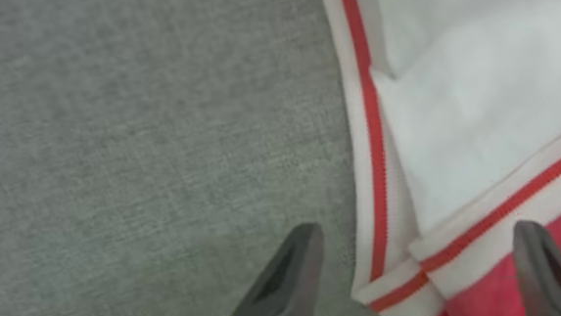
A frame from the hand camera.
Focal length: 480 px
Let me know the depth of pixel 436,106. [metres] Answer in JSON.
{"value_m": 0.115}
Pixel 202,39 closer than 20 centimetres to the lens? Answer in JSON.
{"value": true}
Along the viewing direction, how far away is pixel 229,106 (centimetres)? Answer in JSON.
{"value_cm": 12.4}
